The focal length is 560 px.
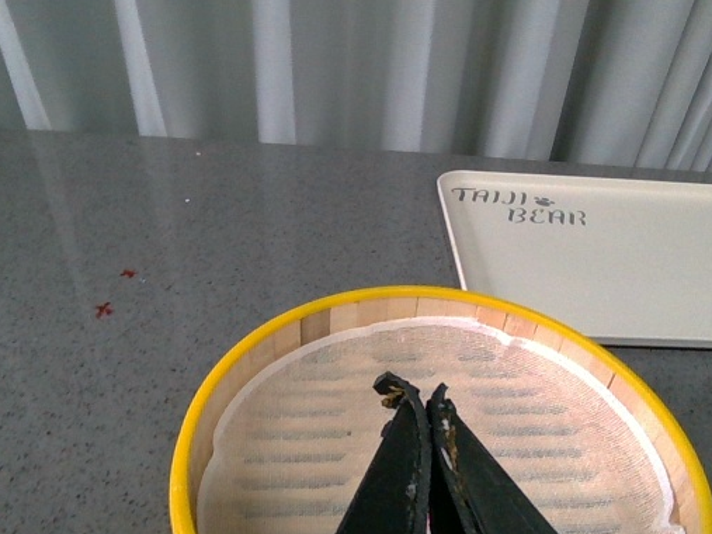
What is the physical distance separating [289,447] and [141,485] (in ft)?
0.265

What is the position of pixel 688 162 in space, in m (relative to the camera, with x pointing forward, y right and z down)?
(0.677, 0.404, -0.127)

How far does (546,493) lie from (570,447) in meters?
0.033

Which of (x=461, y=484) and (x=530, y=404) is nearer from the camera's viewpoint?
(x=461, y=484)

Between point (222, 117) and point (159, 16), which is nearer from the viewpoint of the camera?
point (159, 16)

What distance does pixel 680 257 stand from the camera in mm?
502

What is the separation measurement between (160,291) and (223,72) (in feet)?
1.127

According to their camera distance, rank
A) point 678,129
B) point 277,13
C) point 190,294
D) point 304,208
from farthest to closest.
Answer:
point 678,129 > point 277,13 > point 304,208 > point 190,294

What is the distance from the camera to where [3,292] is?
1.351ft

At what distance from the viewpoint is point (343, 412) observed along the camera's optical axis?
28.8 centimetres

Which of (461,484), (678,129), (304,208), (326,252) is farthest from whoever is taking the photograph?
(678,129)

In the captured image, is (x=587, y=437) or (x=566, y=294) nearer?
(x=587, y=437)

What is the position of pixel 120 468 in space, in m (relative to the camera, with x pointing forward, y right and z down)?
(0.287, -0.123, 0.105)

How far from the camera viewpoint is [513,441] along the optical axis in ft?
0.905

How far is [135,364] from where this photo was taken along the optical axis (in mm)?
352

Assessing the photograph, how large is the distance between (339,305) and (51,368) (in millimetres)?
189

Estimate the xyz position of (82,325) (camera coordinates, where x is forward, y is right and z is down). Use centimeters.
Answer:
(38.4, -18.8, 4.0)

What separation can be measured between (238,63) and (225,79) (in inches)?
1.10

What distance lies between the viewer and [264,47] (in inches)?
24.29

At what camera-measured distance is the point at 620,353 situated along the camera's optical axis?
1.261 ft

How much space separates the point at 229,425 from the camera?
0.259 metres

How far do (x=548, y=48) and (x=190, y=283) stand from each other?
0.444m

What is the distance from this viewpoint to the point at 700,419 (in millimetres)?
335
